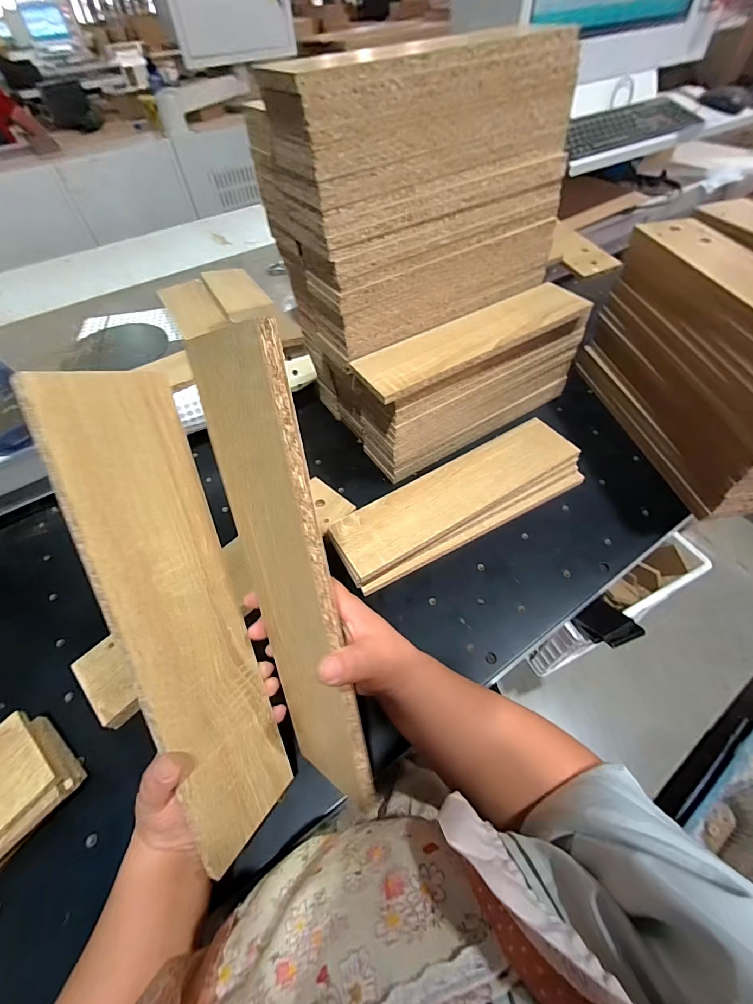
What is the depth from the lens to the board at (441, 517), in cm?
55.0
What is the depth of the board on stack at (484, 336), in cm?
56.3
